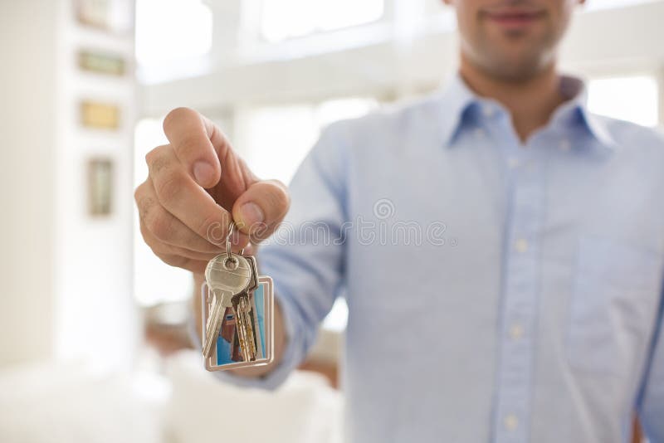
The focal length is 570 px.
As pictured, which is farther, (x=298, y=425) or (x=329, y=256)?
(x=298, y=425)

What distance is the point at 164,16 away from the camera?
372 millimetres

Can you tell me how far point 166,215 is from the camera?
0.70 ft

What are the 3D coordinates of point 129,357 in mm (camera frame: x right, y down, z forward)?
(-677, 456, 1915)

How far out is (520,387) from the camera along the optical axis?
20.9 inches

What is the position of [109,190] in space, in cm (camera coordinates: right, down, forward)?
(-73, -10, 189)

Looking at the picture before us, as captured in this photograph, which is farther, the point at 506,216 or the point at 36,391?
the point at 36,391

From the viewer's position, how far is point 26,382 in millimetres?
1502

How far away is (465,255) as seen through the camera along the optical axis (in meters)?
0.53

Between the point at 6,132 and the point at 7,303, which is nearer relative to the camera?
the point at 6,132

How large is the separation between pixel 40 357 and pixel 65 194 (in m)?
0.54

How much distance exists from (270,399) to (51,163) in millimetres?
1011

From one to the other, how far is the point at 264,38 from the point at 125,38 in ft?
3.54

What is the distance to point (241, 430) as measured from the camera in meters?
1.21

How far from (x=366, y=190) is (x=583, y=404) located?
0.29m

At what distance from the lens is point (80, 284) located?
1.86 m

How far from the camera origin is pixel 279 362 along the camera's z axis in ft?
1.55

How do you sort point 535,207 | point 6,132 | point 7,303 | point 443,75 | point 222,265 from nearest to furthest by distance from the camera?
point 222,265, point 535,207, point 443,75, point 6,132, point 7,303

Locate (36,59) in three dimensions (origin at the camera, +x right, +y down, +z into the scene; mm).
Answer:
(-766, -421, 1489)

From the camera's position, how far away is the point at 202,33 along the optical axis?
362 mm

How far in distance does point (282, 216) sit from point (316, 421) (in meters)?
1.08

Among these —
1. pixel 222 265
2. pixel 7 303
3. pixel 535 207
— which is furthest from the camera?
pixel 7 303

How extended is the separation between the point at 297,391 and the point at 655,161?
853 millimetres
